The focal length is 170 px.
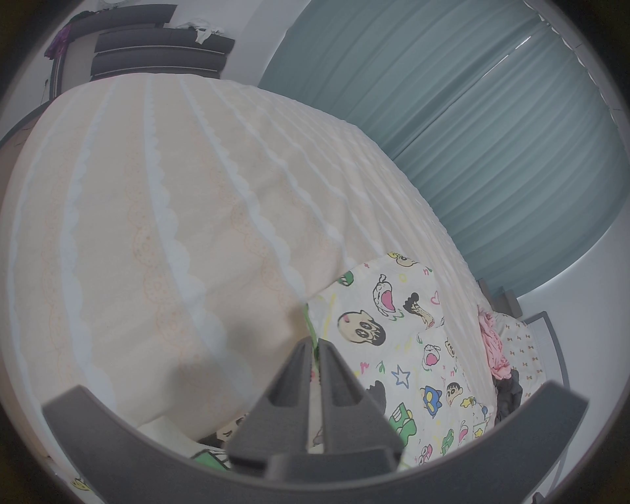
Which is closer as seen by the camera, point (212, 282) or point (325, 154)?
point (212, 282)

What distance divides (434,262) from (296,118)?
53.8cm

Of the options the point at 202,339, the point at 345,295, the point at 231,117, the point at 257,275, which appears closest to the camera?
the point at 202,339

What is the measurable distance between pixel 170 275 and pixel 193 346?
46 mm

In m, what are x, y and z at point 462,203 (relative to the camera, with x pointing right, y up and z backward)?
(1.114, 0.368, -0.998)

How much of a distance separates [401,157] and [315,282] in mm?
1369

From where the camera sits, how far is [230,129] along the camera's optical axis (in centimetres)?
20.0

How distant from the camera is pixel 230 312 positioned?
0.330ft

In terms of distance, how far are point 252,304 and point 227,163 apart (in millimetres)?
153

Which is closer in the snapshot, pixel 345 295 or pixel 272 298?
pixel 272 298

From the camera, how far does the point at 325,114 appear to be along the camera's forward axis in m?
0.684

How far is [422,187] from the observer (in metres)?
1.118

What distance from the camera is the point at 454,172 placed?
0.940m

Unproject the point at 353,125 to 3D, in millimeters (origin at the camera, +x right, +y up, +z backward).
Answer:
(248, 805, -917)

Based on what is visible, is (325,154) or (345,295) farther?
(325,154)

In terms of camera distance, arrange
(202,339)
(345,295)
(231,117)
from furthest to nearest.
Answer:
(231,117)
(345,295)
(202,339)

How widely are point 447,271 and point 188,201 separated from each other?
2.031 ft

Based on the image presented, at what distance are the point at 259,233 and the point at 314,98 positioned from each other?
5.468ft

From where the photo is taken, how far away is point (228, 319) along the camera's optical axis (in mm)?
98

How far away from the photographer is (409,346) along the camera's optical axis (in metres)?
0.162

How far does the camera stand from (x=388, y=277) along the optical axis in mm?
196

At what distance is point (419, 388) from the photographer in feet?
0.475

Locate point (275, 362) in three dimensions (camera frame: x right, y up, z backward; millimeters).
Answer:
(-26, -73, -99)
